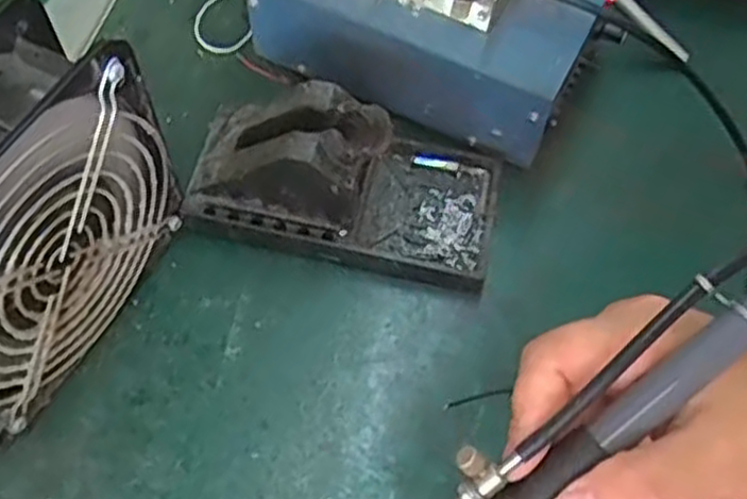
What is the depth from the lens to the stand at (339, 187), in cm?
41.0
